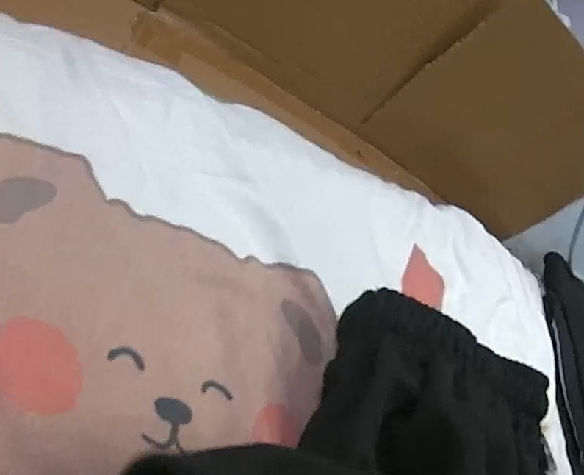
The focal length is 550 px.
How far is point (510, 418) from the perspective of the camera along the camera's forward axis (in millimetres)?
273

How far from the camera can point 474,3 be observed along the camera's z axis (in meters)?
0.409

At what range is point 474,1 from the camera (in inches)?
16.02

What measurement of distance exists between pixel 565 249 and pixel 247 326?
507mm

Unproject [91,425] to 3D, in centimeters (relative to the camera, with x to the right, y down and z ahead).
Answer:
(-7.3, 6.6, 17.8)

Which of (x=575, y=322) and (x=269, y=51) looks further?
(x=575, y=322)

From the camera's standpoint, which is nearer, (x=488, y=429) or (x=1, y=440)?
(x=1, y=440)

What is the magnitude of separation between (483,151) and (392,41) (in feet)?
0.488

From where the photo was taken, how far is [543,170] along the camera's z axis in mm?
522

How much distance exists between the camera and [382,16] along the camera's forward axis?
0.425 meters

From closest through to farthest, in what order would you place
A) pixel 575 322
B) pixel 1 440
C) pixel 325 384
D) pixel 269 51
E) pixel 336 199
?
pixel 1 440 < pixel 325 384 < pixel 336 199 < pixel 269 51 < pixel 575 322

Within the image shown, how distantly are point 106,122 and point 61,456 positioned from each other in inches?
6.78

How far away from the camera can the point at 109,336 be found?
204 mm

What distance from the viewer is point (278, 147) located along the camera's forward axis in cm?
36.5

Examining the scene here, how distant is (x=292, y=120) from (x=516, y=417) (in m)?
0.285

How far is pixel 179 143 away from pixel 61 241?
104 millimetres

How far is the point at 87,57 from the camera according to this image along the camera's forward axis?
292mm

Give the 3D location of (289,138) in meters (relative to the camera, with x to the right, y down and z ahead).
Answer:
(-0.001, -0.071, 0.385)

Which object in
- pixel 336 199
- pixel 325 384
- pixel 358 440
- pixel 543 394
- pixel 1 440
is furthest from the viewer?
pixel 336 199

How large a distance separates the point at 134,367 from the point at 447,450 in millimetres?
148

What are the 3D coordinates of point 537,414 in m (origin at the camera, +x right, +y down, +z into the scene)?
(0.152, 0.100, 0.295)

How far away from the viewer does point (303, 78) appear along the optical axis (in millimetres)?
465

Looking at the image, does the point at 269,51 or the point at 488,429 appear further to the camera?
the point at 269,51
